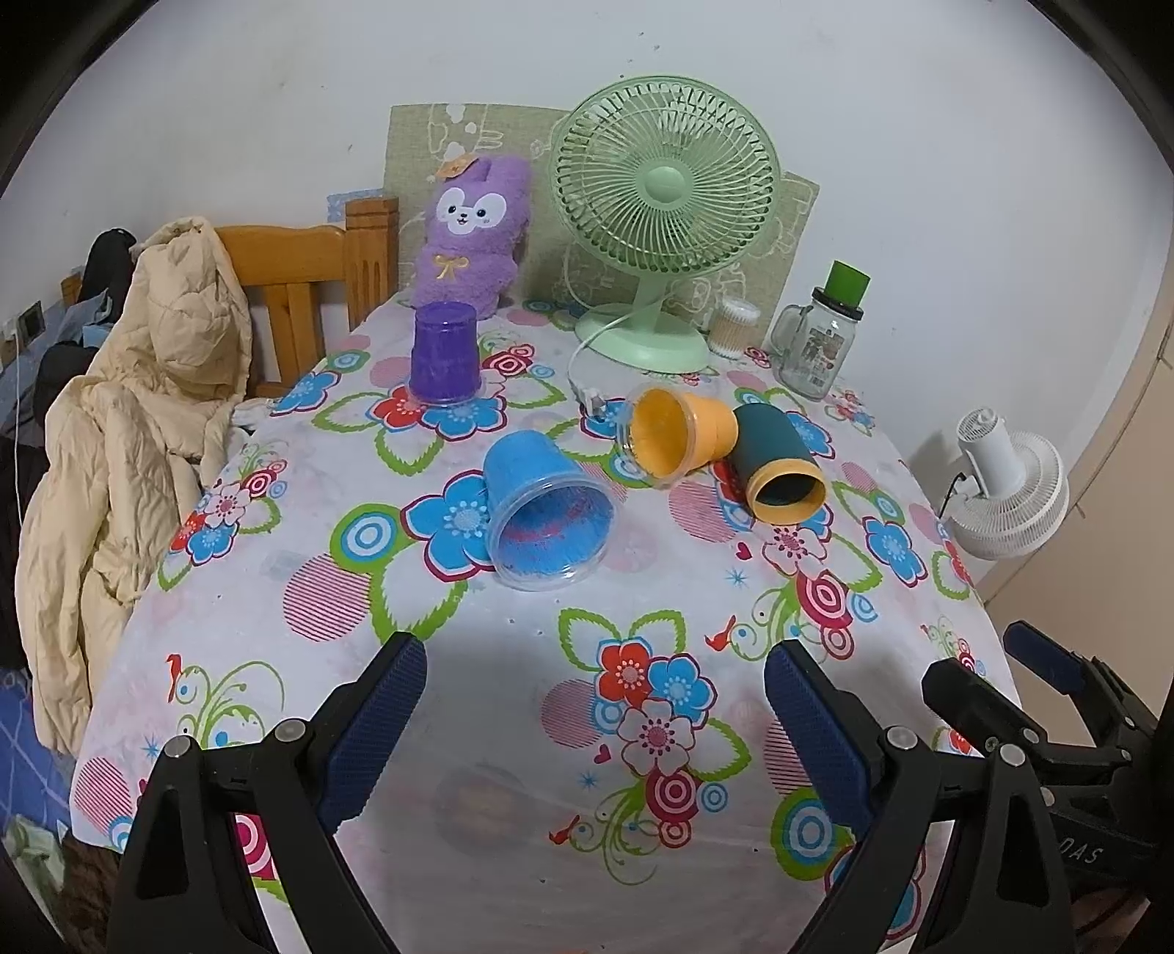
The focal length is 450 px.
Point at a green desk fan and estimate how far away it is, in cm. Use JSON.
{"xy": [661, 221], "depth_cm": 34.7}
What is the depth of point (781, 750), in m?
0.21
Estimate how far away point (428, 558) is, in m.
0.26
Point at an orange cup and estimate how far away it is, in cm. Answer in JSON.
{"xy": [679, 439], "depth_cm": 34.9}
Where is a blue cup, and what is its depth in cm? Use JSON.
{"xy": [541, 514], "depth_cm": 29.8}
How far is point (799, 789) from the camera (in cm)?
19.5
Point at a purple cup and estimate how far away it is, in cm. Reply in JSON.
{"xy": [445, 353], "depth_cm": 34.2}
